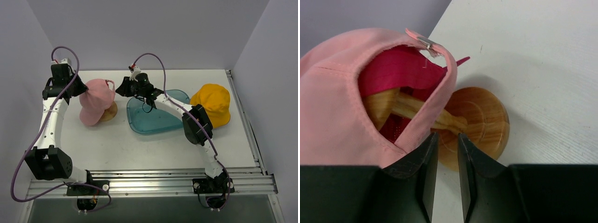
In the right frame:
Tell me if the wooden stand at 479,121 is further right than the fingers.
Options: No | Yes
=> Yes
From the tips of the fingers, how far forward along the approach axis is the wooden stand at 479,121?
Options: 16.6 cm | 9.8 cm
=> 9.8 cm
